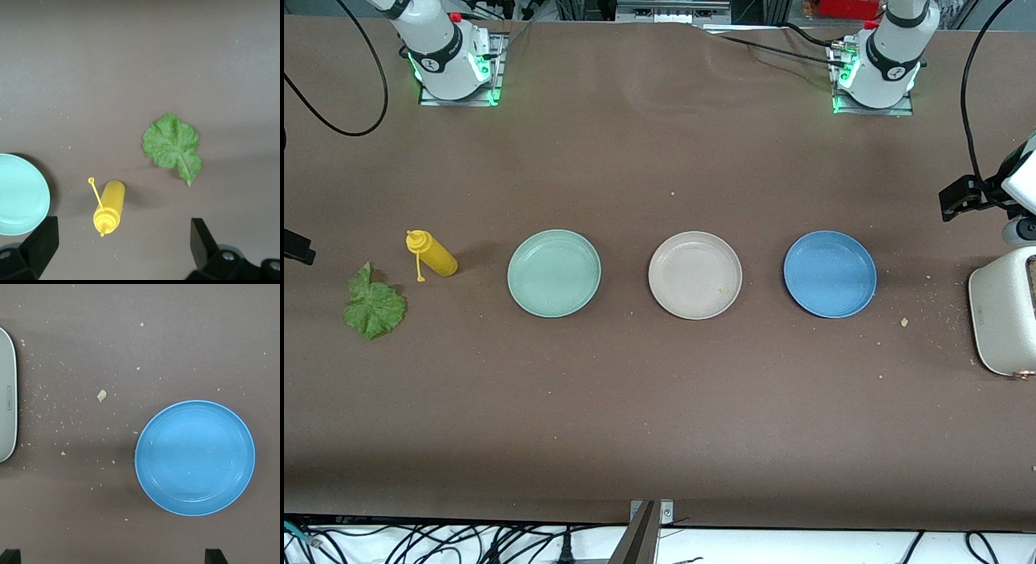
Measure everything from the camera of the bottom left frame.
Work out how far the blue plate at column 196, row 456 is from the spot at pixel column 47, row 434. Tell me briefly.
Somewhere around 25.7 cm.
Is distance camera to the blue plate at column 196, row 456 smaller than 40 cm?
No
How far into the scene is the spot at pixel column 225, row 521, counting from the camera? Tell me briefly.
Approximately 55.5 cm.
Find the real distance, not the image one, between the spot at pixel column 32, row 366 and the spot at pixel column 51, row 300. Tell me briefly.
approx 11.0 cm
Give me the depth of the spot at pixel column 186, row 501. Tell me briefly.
I'd say 54.2 cm.
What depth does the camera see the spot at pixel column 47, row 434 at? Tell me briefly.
I'd estimate 53.5 cm.
